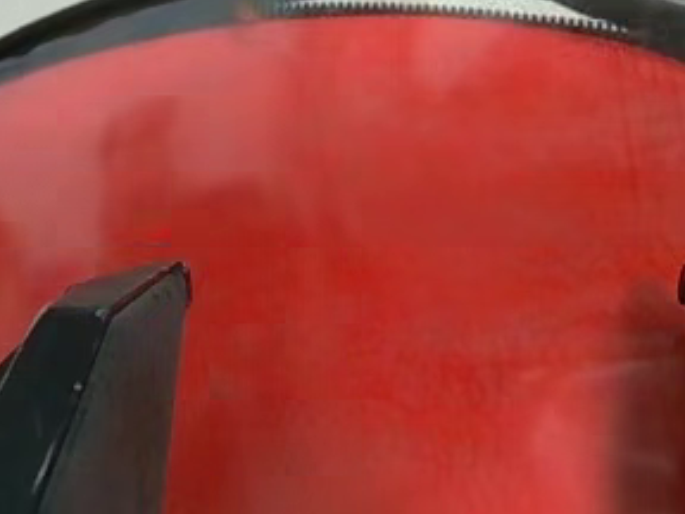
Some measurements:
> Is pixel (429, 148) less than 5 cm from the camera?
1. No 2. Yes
1
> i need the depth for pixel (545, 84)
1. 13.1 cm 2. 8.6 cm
1
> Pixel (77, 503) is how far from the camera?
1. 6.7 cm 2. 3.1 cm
1
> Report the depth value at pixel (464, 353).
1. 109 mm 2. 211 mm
1
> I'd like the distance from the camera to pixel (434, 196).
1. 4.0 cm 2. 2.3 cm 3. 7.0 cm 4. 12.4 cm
4
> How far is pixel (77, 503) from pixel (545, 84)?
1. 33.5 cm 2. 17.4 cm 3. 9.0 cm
3
